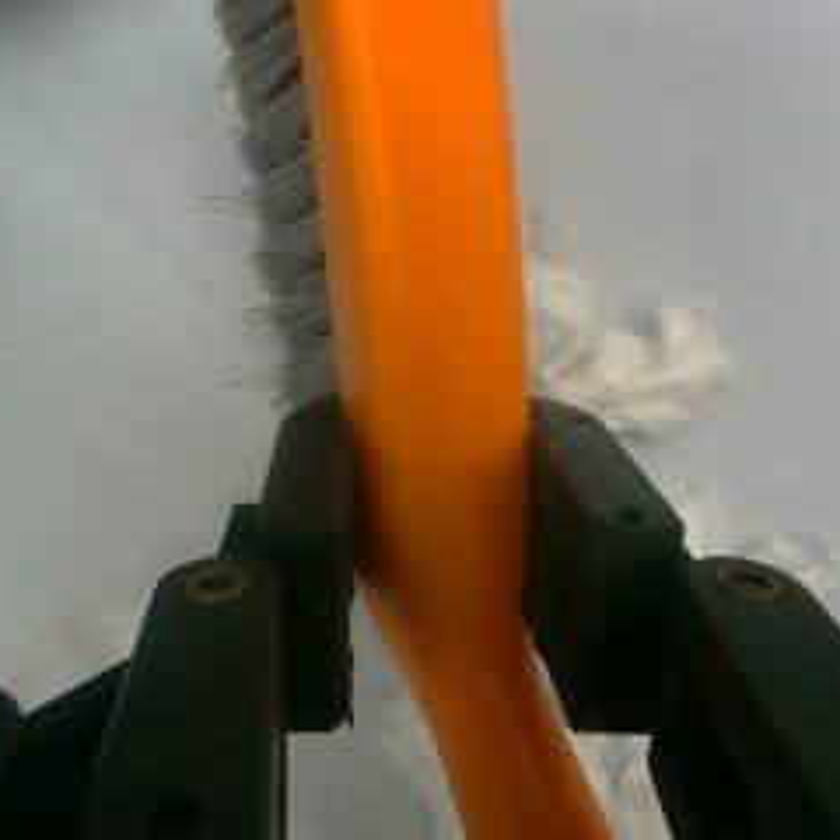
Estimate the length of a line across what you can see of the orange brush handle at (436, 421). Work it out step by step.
Actual size ~ 2.2 cm
Edges: (356, 433), (529, 409)
Size in pixels = sqrt((529 - 356)**2 + (433 - 409)**2) = 175 px
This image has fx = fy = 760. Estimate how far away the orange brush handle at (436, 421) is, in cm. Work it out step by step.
Distance from the camera = focal length * actual size / size in pixels = 760 * 2.2 / 175 = 9.6 cm
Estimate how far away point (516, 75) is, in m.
0.206
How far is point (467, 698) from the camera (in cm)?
9.5
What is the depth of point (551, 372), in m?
0.187
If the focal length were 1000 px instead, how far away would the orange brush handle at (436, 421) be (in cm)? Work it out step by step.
Distance from the camera = focal length * actual size / size in pixels = 1000 * 2.2 / 175 = 12.6 cm
